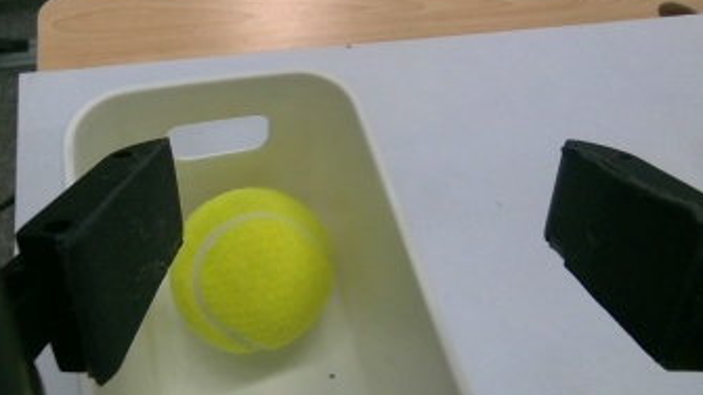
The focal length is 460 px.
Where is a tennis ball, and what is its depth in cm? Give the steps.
Position in the image: (250, 280)
Edges: (227, 350), (278, 192)
Size in pixels = sqrt((278 - 227)**2 + (350 - 192)**2) = 166 px
Real size ~ 6.5 cm
Distance from the camera = focal length * real size / size in pixels = 460 * 6.5 / 166 = 18.0 cm
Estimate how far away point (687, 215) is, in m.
0.067
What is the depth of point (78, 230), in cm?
6.7
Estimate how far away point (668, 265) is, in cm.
7.1
